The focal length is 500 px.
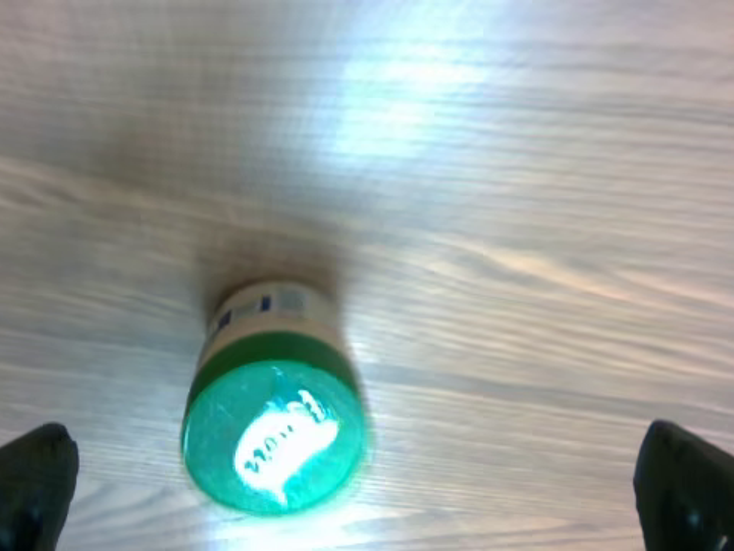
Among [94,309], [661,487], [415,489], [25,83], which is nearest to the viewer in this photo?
[661,487]

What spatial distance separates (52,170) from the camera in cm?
20.5

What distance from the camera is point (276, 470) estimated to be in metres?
0.170

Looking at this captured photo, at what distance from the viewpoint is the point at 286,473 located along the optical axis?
0.561ft

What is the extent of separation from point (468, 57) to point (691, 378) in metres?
0.223

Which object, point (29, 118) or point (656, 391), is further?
point (656, 391)

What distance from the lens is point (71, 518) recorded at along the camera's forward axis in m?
0.259

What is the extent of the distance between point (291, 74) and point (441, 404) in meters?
0.183

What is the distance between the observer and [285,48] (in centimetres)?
20.6

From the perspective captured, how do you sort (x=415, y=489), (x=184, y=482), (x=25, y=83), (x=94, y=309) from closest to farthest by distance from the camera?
(x=25, y=83) < (x=94, y=309) < (x=184, y=482) < (x=415, y=489)

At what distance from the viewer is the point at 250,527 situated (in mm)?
279

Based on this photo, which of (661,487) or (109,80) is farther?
(109,80)

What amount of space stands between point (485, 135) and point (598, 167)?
60mm

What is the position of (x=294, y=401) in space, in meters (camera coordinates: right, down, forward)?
(-0.024, 0.041, 0.162)

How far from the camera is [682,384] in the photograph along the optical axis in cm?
29.5

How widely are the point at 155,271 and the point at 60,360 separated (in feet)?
0.218

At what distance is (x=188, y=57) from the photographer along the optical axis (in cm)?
20.1

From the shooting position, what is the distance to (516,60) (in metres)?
0.223

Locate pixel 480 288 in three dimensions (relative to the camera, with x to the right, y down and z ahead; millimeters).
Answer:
(57, 7, 255)

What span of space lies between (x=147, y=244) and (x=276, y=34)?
108 millimetres

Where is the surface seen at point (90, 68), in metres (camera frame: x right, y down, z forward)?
(-0.113, -0.085, 0.196)

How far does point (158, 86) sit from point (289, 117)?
56mm

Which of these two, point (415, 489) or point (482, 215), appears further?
point (415, 489)
